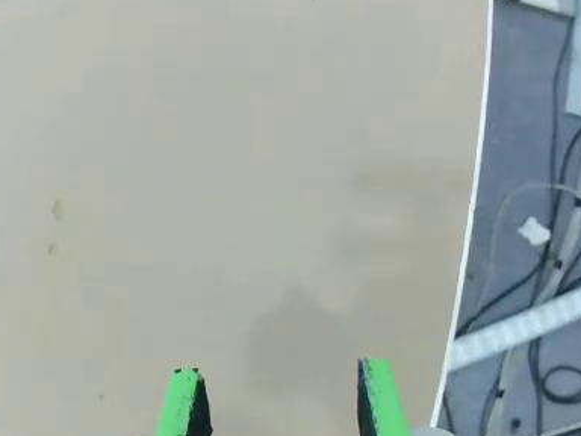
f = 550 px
Input: Is it pixel <32, 303> or pixel <562, 386> that's farther from the camera?
Output: pixel <562, 386>
Input: So how far away from us is pixel <301, 345> in this picture?
Output: roughly 28.5 cm
Input: Compute the depth of pixel <99, 277> in camera coordinates.
Output: roughly 29.1 cm
Input: depth of pixel <115, 168>
Output: roughly 28.9 cm
Input: What's the camera's distance to pixel <397, 315>?
Output: roughly 28.1 cm
Input: Please compute the straight-line distance between pixel <115, 168> and pixel <32, 303>.
Output: roughly 9.4 cm
Input: What is the true 3D distance from pixel <562, 386> to pixel <99, 277>?
Output: roughly 116.3 cm
Input: Distance, pixel <397, 315> to pixel <301, 345>?
Output: roughly 5.3 cm
